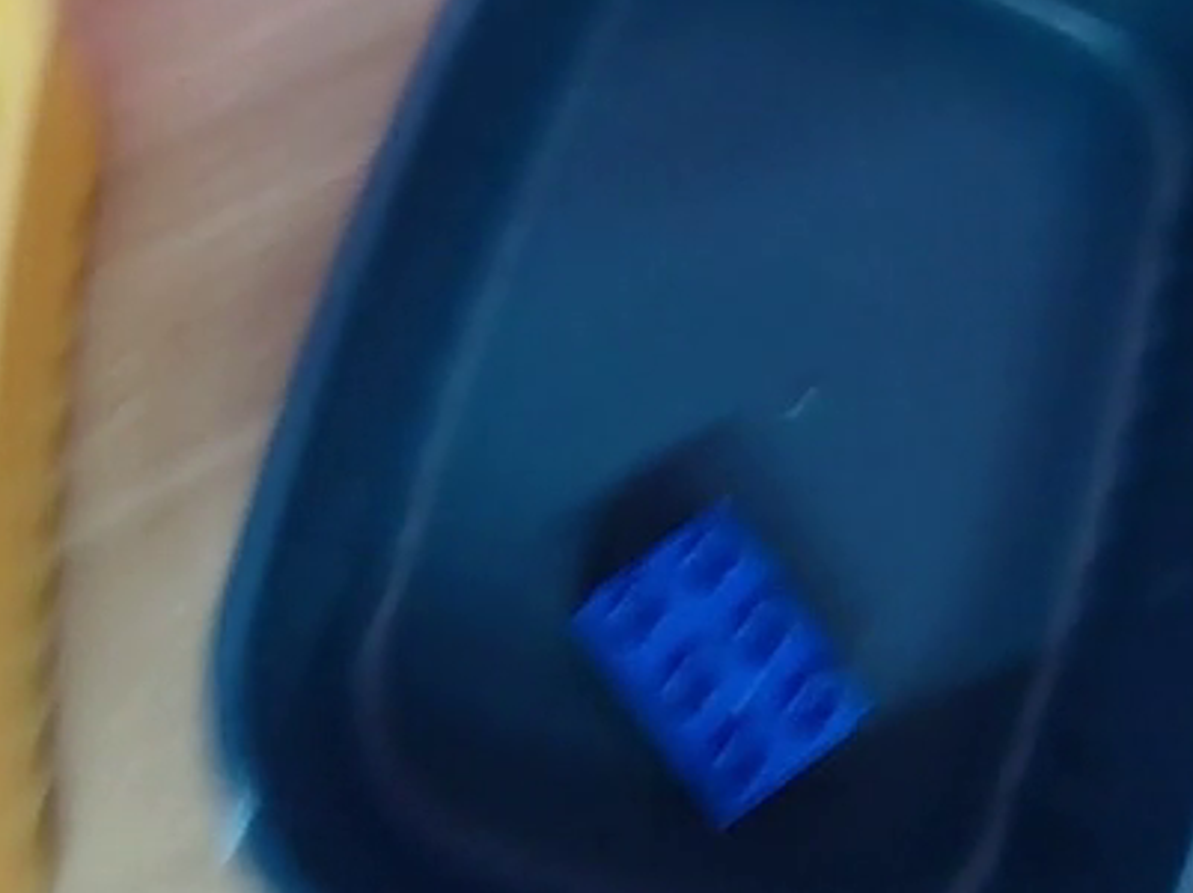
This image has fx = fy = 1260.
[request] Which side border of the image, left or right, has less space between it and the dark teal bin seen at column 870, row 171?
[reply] Right
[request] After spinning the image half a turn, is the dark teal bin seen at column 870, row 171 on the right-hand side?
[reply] No
